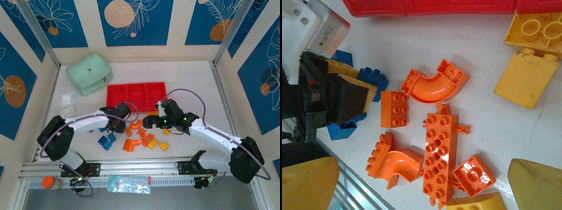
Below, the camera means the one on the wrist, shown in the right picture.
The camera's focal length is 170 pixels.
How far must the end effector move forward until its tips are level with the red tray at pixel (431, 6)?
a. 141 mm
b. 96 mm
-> a
